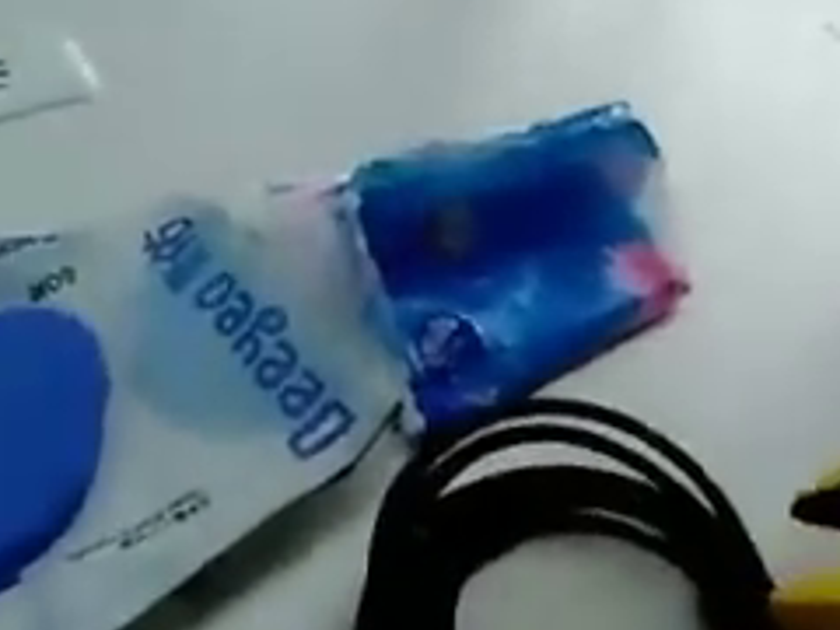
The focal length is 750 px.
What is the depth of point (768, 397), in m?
0.25
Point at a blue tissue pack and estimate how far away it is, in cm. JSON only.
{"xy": [509, 239], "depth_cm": 23.3}
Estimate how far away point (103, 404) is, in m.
0.17
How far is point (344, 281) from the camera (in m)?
0.19
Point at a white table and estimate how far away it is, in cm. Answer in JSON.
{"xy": [831, 152], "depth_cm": 43.3}
